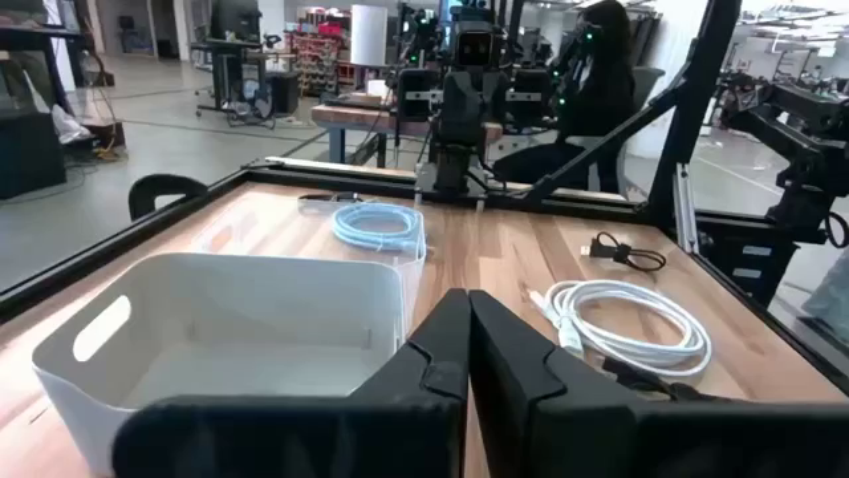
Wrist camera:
Relative to where the hand is now, is the white bin near (210, 324) left or right? left
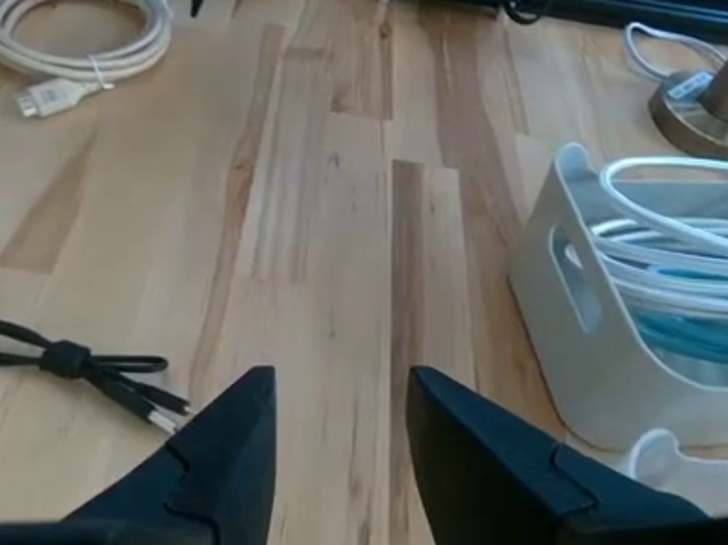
Relative to where the hand is now, is the white bin near (627, 390) left or right? right
